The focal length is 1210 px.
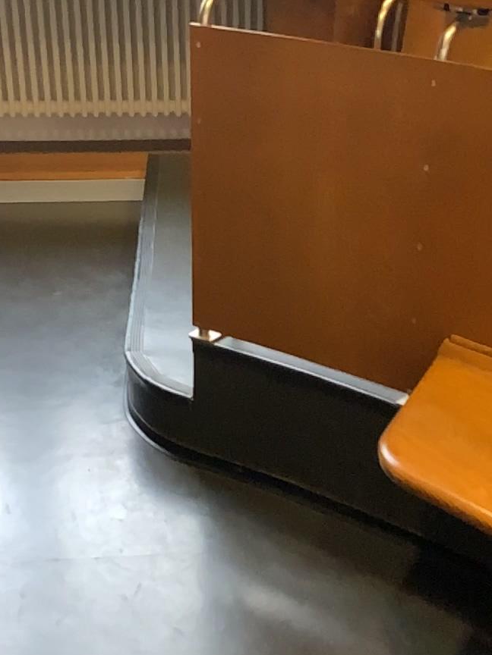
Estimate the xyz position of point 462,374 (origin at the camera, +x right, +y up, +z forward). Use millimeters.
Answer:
(378, -82, 2105)

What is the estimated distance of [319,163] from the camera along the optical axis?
2291mm

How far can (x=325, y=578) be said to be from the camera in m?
2.39

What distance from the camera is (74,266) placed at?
12.8 ft

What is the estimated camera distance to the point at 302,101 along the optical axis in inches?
89.2

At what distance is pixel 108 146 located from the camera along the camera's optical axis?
185 inches

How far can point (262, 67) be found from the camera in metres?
2.29

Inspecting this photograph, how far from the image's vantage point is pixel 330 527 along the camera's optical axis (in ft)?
8.38

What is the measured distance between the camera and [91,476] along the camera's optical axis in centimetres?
275

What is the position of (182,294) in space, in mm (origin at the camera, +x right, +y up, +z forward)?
(-167, 87, 3194)

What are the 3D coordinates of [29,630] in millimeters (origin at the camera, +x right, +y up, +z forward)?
(-406, -566, 2259)

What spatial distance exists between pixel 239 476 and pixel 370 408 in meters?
0.43

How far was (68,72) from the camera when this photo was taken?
4620 millimetres
